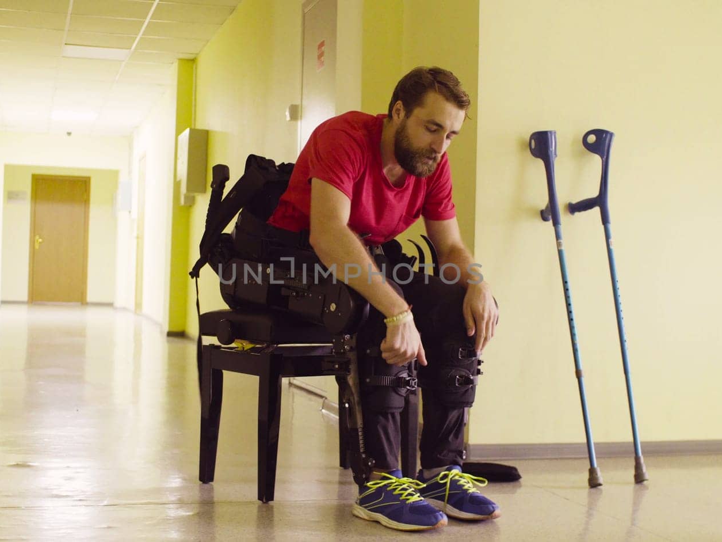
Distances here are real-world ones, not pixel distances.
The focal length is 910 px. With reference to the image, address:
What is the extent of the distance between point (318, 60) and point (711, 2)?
1865mm

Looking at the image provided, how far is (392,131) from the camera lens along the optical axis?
2.08 m

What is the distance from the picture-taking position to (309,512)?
208 centimetres

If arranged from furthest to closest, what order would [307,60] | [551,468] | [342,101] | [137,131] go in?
[137,131] → [307,60] → [342,101] → [551,468]

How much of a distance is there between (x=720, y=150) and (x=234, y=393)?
238cm

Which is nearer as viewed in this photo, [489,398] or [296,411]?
[489,398]

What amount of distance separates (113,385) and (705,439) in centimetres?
267

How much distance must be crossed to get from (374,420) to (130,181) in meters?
11.3

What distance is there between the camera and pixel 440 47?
3.14 metres

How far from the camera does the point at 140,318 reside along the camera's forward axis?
10552 millimetres

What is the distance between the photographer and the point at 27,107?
10946 millimetres

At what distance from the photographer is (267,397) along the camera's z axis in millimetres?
2136

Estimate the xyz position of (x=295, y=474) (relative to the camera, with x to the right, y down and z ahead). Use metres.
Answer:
(-0.18, 0.57, 2.52)

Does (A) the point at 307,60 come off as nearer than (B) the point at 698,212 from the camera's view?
No

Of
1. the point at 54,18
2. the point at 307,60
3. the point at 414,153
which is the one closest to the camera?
the point at 414,153

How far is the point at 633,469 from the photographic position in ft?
9.14

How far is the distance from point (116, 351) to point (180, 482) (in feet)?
13.3

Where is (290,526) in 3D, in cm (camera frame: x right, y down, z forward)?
(-15, 55, 195)

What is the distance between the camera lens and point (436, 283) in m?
2.09

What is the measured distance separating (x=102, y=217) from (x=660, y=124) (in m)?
12.4

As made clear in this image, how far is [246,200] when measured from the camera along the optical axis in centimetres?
223

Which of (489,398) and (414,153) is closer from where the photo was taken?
(414,153)

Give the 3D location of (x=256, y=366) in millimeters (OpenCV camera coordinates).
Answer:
(-250, 227, 2163)
